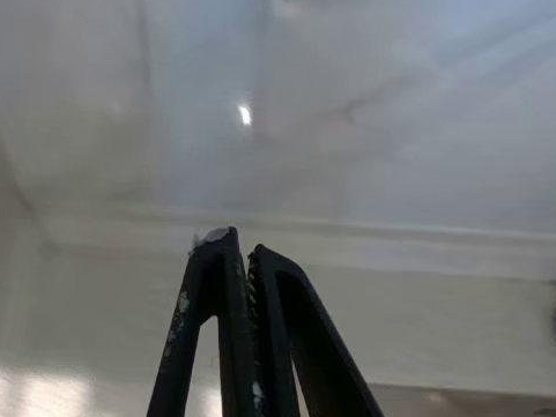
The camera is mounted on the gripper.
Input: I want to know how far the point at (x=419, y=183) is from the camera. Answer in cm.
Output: 49.9 centimetres
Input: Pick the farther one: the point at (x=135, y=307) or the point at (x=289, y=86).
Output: the point at (x=135, y=307)
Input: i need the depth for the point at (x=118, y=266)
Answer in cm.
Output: 53.9 centimetres
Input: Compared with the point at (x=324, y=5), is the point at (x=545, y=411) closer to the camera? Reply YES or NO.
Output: NO
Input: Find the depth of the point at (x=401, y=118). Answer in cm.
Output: 44.4 centimetres
